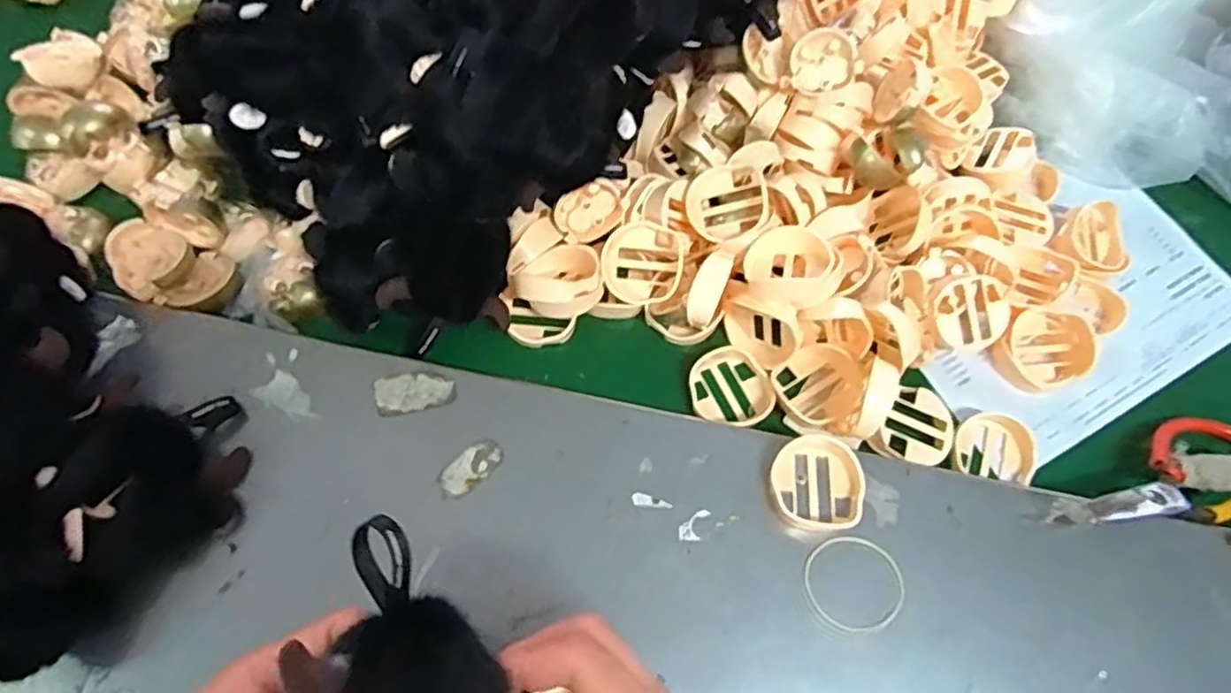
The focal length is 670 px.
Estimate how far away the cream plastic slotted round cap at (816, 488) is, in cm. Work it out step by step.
Endpoints: (816, 433), (816, 531)
Real size ≈ 6.1 cm
Size in the image = 531 - 433 = 98 px
Distance from the camera = focal length · real size / size in the image = 670 · 6.1 / 98 = 41.7 cm
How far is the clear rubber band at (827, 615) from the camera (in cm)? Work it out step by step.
Endpoints: (803, 584), (905, 585)
Real size ≈ 6.1 cm
Size in the image = √((905 - 803)² + (585 - 584)²) = 102 px
Distance from the camera = focal length · real size / size in the image = 670 · 6.1 / 102 = 40.1 cm
